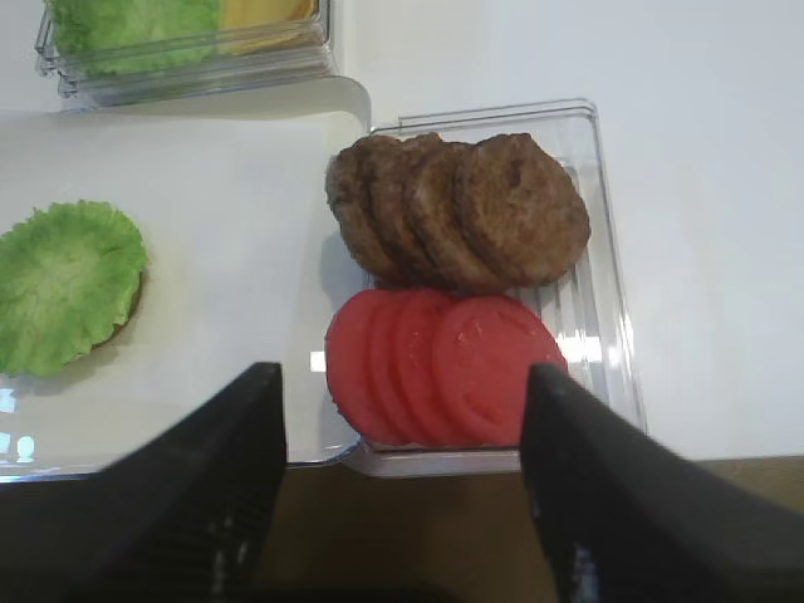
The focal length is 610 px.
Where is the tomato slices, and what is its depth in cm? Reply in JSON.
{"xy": [440, 366], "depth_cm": 30.3}
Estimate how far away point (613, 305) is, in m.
0.35
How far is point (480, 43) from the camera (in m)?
0.44
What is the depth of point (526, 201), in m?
0.34
